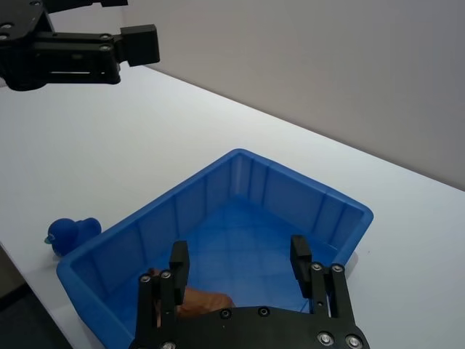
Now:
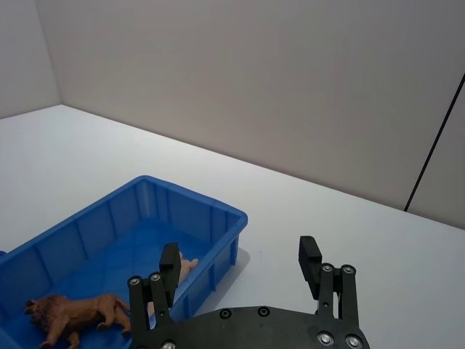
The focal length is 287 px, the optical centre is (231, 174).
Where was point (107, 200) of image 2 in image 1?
[205, 174]
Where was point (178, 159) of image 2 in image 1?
[258, 130]
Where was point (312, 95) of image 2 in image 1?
[447, 67]
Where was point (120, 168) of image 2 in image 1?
[197, 134]
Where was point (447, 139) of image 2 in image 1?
out of view
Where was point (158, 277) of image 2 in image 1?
on the gripper
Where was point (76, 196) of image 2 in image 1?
[156, 162]
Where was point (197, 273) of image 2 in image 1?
hidden
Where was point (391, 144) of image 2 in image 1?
out of view
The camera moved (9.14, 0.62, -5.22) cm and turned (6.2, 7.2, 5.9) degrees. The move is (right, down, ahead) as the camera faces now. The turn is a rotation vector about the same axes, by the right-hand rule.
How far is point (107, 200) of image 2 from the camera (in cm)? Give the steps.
Match in image 1: (205, 174)
Lens distortion: small
Without the rotation = (205, 174) rotated by (-6.2, -7.2, -5.9) degrees = (170, 210)
Shift in x = 170 − 107 = 63 px
Pixels from centre = 170 − 231 = -61 px
Depth = (focal length × move right − pixels from centre × move ahead) ÷ shift = (287 × 9.14 − (-61) × (-5.22)) ÷ 63 = (2623.18 − 318.42) ÷ 63 = 2304.76 ÷ 63 = 36.6 cm
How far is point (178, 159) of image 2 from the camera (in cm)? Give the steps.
Match in image 1: (258, 130)
Lens distortion: small
Without the rotation = (258, 130) rotated by (-6.2, -7.2, -5.9) degrees = (219, 161)
Shift in x = 219 − 178 = 41 px
Pixels from centre = 219 − 231 = -12 px
Depth = (focal length × move right − pixels from centre × move ahead) ÷ shift = (287 × 9.14 − (-12) × (-5.22)) ÷ 41 = (2623.18 − 62.64) ÷ 41 = 2560.54 ÷ 41 = 62.5 cm
